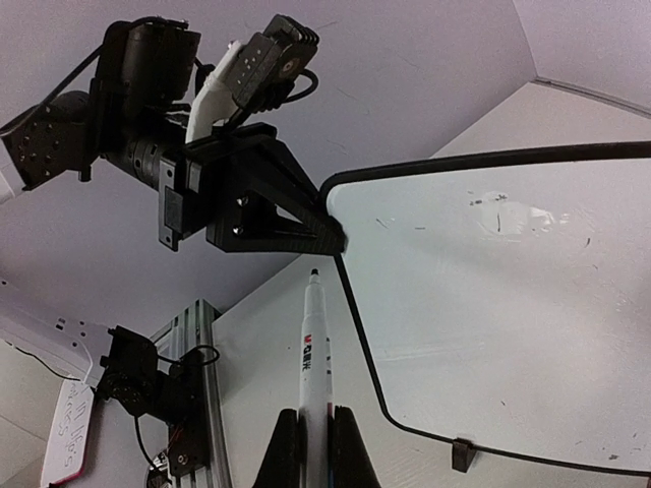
Tell me which of the white marker at (316, 351) and the point at (445, 126) sits nearer to the lens.
Options: the point at (445, 126) | the white marker at (316, 351)
-> the white marker at (316, 351)
Does the camera see the point at (510, 212) from a shorter distance than the point at (181, 51)?
Options: No | Yes
-> Yes
The point at (471, 267) vs the point at (141, 329), which is nearer the lens?
Options: the point at (141, 329) | the point at (471, 267)
-> the point at (471, 267)
Calculate the distance from the white marker at (316, 351) to the point at (510, 212).
Options: 93 millimetres | 389 millimetres | 190 millimetres
-> 93 millimetres
What's the depth to the point at (205, 342)?
Options: 2349 millimetres | 248 millimetres | 525 millimetres | 1110 millimetres
-> 525 millimetres
Estimate how far the point at (454, 162) lies from the point at (471, 267) in the physical scene.
Options: 51 millimetres | 106 millimetres | 12 millimetres | 25 millimetres
-> 51 millimetres
Find the depth of the point at (454, 162).
Options: 983 millimetres | 138 millimetres | 511 millimetres | 265 millimetres
-> 138 millimetres
Work out how far the point at (205, 342) is from the point at (181, 51).
Options: 922 millimetres | 438 millimetres
-> 438 millimetres
